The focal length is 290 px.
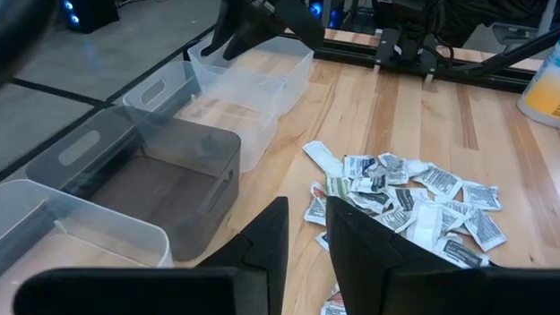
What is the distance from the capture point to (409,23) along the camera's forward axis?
57.0 cm

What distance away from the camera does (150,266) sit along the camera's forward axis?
0.31 meters

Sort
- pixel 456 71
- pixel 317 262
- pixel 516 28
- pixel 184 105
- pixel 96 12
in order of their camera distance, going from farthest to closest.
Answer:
pixel 96 12 > pixel 516 28 > pixel 456 71 > pixel 184 105 > pixel 317 262

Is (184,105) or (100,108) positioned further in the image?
(100,108)

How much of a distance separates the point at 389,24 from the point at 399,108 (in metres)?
0.19

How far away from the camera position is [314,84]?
595mm

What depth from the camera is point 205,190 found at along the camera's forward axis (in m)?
0.39

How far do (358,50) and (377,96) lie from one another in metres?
0.18

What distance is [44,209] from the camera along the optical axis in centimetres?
31.8

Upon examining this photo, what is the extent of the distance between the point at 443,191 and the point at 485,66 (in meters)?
0.35

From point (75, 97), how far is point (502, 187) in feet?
8.46

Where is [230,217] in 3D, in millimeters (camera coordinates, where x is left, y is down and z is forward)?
(61, 74, 359)

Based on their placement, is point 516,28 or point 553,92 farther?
point 516,28

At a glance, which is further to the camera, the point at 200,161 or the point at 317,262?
the point at 200,161

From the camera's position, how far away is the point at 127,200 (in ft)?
1.22

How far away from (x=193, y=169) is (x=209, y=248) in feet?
0.42

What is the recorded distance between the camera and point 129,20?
3317 mm

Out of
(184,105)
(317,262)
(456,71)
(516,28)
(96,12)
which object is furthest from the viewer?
(96,12)

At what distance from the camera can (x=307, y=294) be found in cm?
29.0

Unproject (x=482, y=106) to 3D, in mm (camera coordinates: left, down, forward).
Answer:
(-382, -95, 540)

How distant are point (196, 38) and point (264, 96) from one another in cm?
281.7

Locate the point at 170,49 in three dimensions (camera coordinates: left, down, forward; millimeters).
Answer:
(1036, -1022, 2755)

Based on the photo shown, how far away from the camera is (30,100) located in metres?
2.11
